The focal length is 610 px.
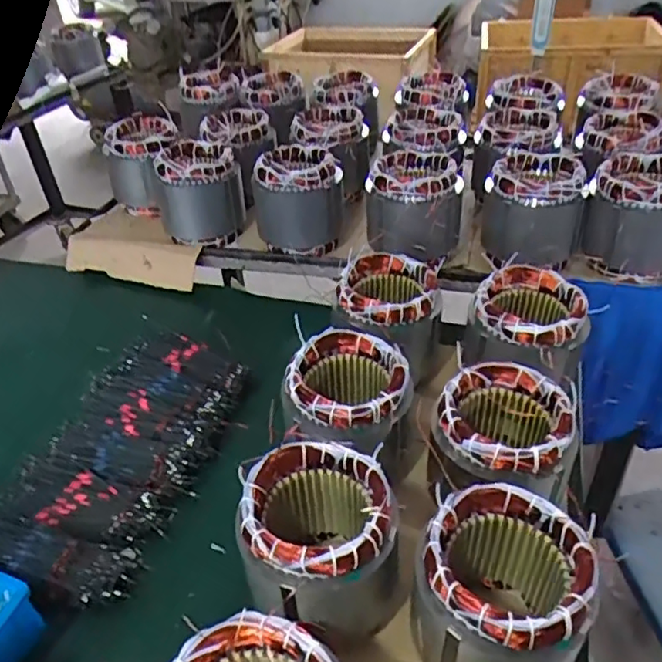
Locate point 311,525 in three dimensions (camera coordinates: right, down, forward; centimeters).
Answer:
(-2.2, 22.1, 69.2)

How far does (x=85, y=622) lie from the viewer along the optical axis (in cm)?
66.8

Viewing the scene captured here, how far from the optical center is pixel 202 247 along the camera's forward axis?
3.765ft

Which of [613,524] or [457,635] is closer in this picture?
[457,635]

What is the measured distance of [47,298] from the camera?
3.841 ft

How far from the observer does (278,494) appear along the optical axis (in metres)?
0.636

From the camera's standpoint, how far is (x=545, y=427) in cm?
70.0

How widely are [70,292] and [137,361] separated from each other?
344 mm

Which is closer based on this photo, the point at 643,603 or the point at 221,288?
the point at 221,288

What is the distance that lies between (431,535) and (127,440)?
459 mm

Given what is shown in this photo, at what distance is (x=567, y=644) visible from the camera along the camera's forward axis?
49.5 cm

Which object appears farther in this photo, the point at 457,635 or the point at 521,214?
the point at 521,214

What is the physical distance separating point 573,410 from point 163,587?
0.493m

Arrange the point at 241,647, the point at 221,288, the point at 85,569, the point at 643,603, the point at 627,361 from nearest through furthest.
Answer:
1. the point at 241,647
2. the point at 85,569
3. the point at 627,361
4. the point at 221,288
5. the point at 643,603

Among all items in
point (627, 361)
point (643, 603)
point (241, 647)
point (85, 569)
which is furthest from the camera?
point (643, 603)

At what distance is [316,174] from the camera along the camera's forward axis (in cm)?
103.0

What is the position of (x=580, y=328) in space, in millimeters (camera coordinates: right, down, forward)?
(330, -4, 807)

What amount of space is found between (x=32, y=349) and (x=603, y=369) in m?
0.937

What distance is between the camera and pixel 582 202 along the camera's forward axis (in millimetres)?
963

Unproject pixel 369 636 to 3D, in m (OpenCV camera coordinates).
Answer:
(0.038, 0.306, 0.613)

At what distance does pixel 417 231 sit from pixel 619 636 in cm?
100.2

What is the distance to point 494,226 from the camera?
41.47 inches

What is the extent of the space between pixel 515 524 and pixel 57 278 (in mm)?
1034
